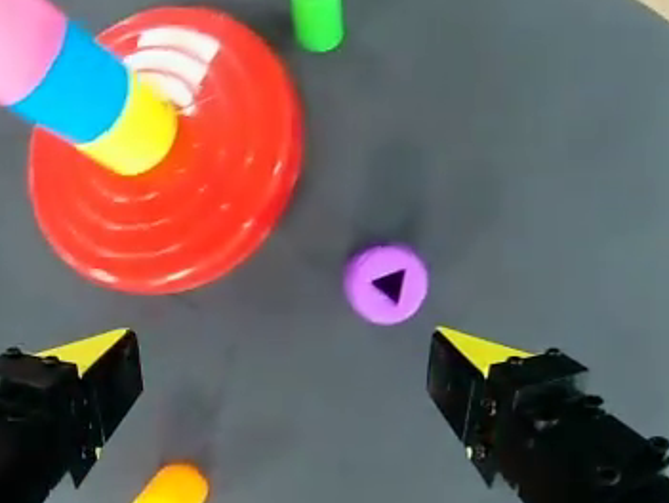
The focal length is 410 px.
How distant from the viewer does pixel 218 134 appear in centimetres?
19.0

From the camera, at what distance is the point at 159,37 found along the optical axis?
19.1cm

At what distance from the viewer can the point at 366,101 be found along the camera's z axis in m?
0.21

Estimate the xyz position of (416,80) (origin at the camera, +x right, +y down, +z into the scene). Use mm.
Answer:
(49, -97, 215)

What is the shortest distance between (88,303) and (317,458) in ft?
0.53

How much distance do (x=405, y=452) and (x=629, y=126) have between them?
0.25m

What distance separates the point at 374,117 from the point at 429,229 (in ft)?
0.23

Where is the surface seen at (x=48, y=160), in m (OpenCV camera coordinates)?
(-0.169, -0.049, 0.191)

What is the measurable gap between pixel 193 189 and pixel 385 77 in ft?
0.41

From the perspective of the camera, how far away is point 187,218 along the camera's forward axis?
189 mm

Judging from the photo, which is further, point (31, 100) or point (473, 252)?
point (473, 252)

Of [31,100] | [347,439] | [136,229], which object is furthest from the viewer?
[347,439]

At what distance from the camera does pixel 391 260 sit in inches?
6.21

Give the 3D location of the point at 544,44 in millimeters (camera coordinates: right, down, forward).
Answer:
(143, -130, 215)

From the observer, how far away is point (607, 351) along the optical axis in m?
0.21

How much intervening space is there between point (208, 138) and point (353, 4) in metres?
0.13

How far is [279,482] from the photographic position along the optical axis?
0.682ft

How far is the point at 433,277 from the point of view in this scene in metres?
0.21

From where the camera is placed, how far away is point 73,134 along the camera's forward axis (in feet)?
0.45

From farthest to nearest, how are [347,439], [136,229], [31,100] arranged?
[347,439], [136,229], [31,100]

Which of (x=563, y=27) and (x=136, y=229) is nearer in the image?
(x=136, y=229)

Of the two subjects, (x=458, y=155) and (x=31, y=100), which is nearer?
(x=31, y=100)

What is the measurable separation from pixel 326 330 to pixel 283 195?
0.244 ft
